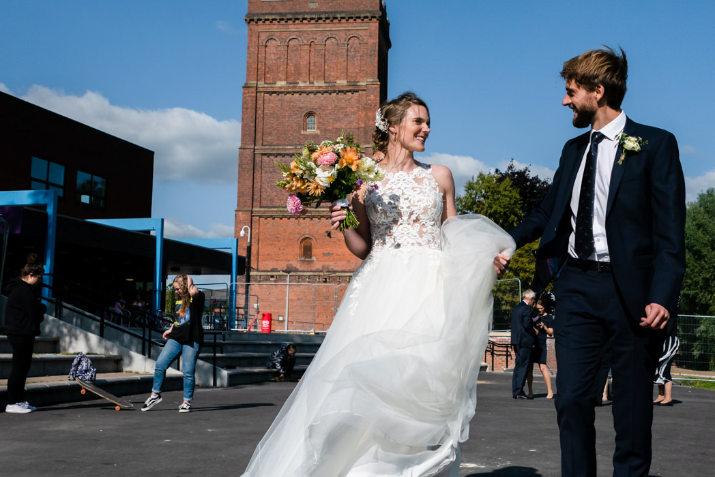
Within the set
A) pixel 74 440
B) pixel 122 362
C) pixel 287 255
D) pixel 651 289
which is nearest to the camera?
pixel 651 289

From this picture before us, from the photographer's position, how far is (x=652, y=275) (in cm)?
389

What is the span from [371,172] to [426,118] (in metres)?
0.41

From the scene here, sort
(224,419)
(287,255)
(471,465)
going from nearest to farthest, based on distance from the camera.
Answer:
(471,465) → (224,419) → (287,255)

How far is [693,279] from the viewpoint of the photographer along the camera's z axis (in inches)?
1950

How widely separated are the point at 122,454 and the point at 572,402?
4.65 meters

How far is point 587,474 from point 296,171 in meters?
2.06

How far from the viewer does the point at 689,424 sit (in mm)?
10496

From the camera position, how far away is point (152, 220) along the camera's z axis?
89.1ft

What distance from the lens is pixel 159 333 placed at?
20.9 m

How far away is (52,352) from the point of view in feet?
57.5

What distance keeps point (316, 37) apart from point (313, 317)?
2523 cm

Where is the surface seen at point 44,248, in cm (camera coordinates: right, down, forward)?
(-961, 29, 2747)

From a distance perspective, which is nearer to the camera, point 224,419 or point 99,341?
point 224,419

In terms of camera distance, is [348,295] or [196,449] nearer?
[348,295]

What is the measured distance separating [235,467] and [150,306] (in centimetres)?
2514

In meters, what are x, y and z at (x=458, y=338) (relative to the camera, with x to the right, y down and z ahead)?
(0.47, 0.46, 4.14)

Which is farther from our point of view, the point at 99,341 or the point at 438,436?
the point at 99,341

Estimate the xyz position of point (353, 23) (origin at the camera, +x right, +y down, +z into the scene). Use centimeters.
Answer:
(-29, -1442, 5897)

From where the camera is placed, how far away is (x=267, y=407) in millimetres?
12330

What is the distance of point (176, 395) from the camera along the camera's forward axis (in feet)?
47.1

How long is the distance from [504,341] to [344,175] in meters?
27.1

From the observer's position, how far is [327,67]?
58.8 meters
